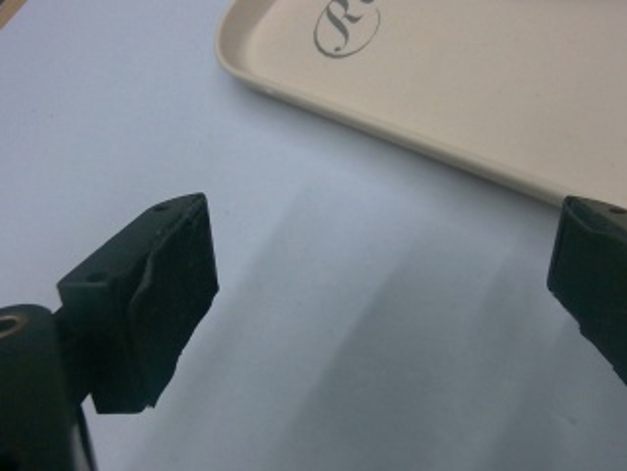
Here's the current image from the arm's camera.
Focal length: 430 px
**Question:** From the camera's point of view, is point column 10, row 136 or point column 240, row 279 farther away? Tell me briefly.
**Answer:** Point column 10, row 136, it's more distant.

**Question:** Which one is more distant from the lens: point column 55, row 334 or point column 147, row 134? Tell me briefly.
**Answer:** Point column 147, row 134 is the more distant one.

**Question:** depth from camera for point column 500, row 430
Tell me briefly.
**Answer:** Around 4.0 in.

